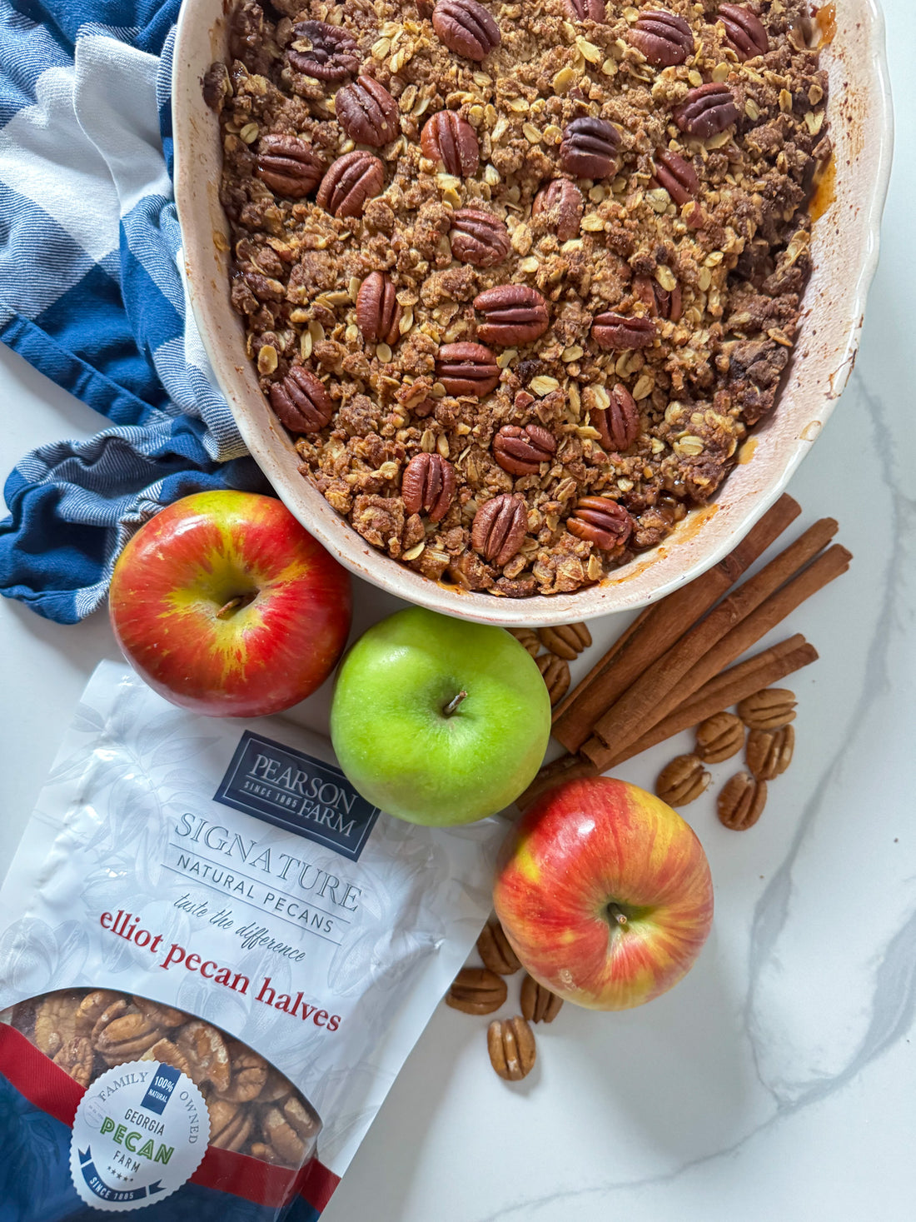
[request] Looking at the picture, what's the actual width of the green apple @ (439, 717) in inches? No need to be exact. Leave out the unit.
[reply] 3
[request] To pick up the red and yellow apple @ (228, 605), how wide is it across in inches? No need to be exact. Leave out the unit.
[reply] 3
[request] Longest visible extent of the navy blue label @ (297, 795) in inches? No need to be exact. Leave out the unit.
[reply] 2
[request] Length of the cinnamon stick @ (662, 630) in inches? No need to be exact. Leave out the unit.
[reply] 5
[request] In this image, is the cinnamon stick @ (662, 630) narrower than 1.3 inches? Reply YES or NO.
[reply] YES
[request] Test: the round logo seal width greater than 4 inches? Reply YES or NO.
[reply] NO
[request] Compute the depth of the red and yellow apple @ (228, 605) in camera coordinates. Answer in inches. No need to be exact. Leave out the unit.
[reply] 13
